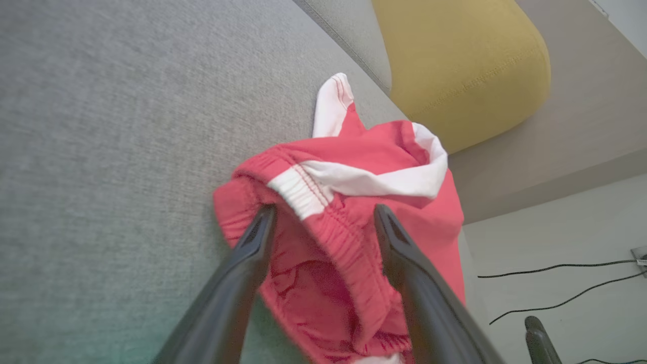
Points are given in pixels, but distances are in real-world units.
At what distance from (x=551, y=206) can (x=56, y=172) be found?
1108mm

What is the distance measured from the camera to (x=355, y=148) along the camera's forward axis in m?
0.146

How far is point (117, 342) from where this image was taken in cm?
6.9

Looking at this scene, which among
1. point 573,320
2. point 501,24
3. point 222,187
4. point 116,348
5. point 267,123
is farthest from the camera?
point 573,320

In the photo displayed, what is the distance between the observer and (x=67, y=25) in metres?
0.081

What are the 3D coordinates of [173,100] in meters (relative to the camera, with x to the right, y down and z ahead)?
(-0.064, -0.040, 0.104)

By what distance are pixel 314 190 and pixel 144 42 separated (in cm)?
9.6

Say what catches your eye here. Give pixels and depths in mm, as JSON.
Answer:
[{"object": "yellow backrest", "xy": [455, 65], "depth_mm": 598}]

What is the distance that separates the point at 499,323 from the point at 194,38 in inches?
42.23

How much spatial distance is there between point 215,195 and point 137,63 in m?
0.061

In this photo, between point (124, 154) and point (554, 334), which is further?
point (554, 334)

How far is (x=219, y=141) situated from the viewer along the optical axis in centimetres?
11.5

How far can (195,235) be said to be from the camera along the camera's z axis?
95 millimetres

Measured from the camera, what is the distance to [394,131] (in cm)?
20.9

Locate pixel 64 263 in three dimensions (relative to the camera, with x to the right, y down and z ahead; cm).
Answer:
(-7.2, 1.9, 6.5)

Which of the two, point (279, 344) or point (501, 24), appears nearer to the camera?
point (279, 344)

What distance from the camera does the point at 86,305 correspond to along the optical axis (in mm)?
66

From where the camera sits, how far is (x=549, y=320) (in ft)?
2.364
